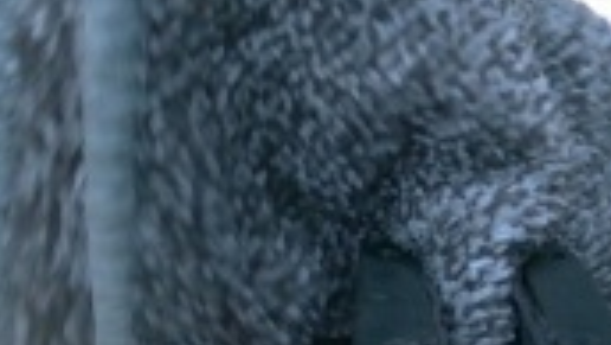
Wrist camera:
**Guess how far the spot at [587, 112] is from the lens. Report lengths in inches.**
roughly 4.4 inches

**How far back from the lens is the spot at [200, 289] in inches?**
roughly 3.8 inches

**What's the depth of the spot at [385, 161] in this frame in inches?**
roughly 3.8 inches

